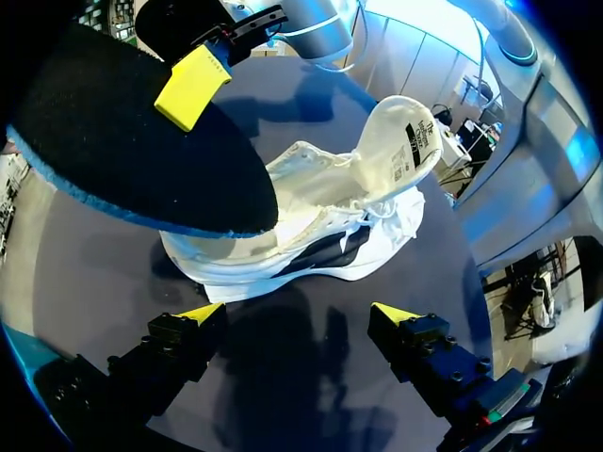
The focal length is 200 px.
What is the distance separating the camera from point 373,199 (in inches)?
5.01

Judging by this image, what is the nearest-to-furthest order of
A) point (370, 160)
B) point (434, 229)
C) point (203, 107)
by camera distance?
1. point (203, 107)
2. point (370, 160)
3. point (434, 229)

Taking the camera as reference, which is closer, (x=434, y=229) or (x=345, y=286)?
(x=345, y=286)

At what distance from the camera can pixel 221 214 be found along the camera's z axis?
0.226ft

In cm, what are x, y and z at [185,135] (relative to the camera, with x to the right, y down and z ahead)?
(-4.5, -3.8, 6.3)

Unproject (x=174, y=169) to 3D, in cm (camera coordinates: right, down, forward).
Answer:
(-4.0, -2.0, 5.3)

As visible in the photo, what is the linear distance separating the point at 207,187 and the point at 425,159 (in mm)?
108

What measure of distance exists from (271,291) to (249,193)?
13.1 cm

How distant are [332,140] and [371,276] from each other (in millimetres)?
246

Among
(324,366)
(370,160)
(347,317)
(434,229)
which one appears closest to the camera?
(370,160)

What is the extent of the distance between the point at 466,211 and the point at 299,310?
0.660 metres

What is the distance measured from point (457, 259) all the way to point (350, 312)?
0.209 metres

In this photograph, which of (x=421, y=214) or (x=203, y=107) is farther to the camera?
(x=421, y=214)

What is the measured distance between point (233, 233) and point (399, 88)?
2.600 m

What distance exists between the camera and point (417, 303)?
21.0cm

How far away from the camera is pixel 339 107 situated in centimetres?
40.6

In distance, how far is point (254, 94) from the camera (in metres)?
0.404

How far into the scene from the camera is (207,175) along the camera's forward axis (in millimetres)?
69

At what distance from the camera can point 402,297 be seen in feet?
0.698

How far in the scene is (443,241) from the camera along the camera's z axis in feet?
0.850

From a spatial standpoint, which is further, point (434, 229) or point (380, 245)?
point (434, 229)

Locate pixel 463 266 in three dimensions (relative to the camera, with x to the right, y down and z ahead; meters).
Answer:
(0.267, 0.060, 0.241)

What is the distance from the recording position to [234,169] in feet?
0.296
